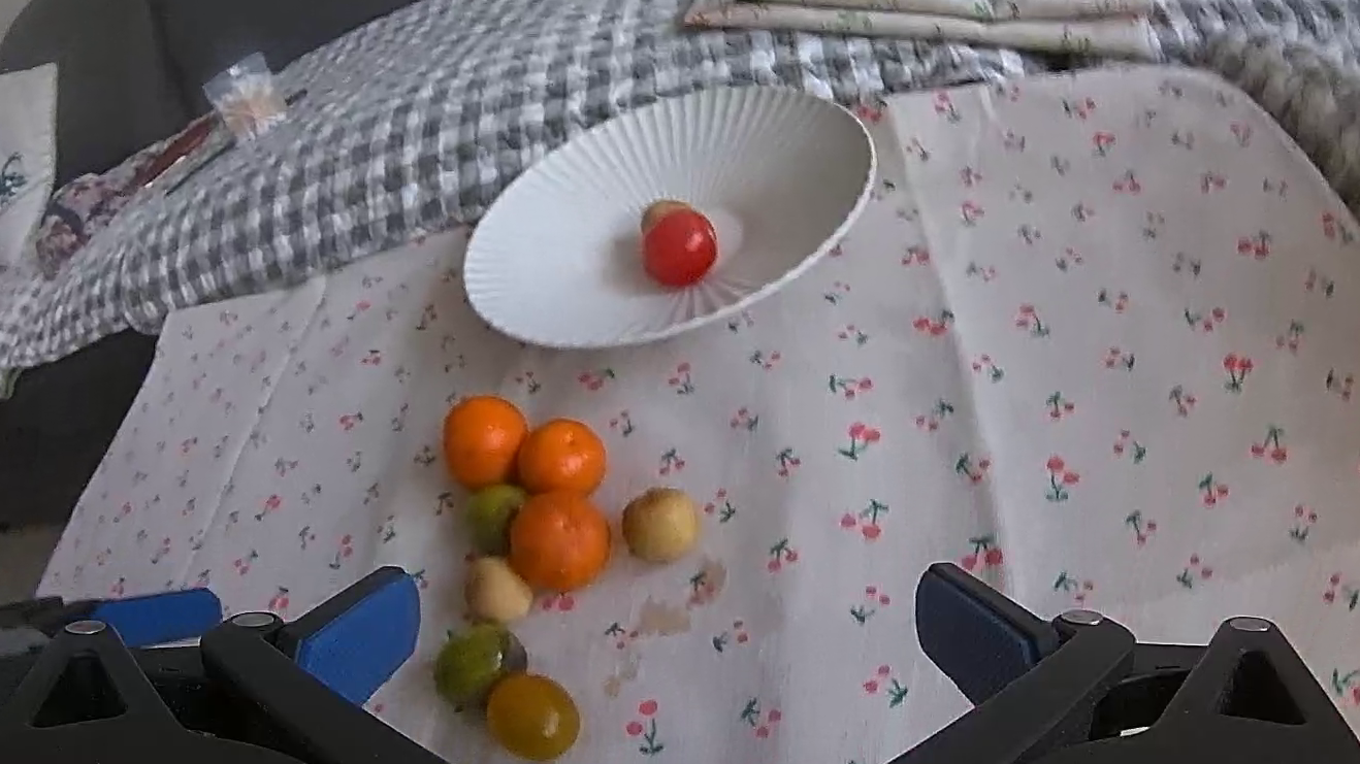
Does the red tomato seen at column 677, row 253 have a width smaller than 2.5 cm?
A: Yes
B: No
B

Is the small tan fruit seen at column 659, row 523 wider than what fits between fingers that open to 4 cm?
A: Yes
B: No
B

In image coordinates, is the green fruit seen at column 488, row 509 located right or left of the white ribbed plate seen at column 780, row 165?
A: left
B: right
A

quick depth q: does the small tan fruit seen at column 659, row 523 need to go farther from the cam or closer to the cam to get to the white ribbed plate seen at column 780, row 165?
A: farther
B: closer
A

To land on the white ribbed plate seen at column 780, row 165, should the small tan fruit seen at column 659, row 523 move up or down on screen?
A: down
B: up
B

What vertical direction in the picture is the red tomato seen at column 677, row 253 from the small tan fruit seen at column 659, row 523, up or down?
A: down
B: up
B

